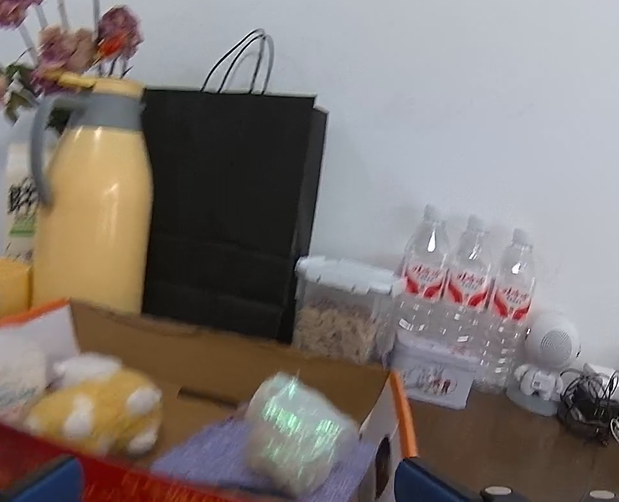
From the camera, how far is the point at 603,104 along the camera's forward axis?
59.2cm

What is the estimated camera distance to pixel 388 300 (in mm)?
552

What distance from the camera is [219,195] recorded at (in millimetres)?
598

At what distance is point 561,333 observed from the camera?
0.573 meters

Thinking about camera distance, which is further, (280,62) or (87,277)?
(280,62)

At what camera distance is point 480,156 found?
63.7 cm

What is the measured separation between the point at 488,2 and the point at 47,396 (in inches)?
28.82

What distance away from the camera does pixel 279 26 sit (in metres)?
0.672

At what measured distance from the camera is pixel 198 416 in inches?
15.49

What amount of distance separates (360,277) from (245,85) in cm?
34.1

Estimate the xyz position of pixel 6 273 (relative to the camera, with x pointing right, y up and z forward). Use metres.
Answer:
(-0.350, -0.012, 0.480)

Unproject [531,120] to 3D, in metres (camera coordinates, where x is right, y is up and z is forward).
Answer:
(0.318, 0.198, 0.617)

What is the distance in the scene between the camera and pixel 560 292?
2.060ft

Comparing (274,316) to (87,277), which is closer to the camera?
(87,277)

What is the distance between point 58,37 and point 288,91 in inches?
12.87

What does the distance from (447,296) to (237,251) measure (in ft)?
0.908

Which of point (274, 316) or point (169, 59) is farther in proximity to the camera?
point (169, 59)

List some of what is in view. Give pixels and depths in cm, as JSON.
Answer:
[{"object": "white plastic container", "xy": [2, 378], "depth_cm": 25.4}, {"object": "shiny plastic bag", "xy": [297, 430], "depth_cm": 23.5}, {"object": "yellow plush toy", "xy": [105, 409], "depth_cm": 28.0}, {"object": "purple cloth", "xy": [220, 449], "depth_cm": 29.9}]
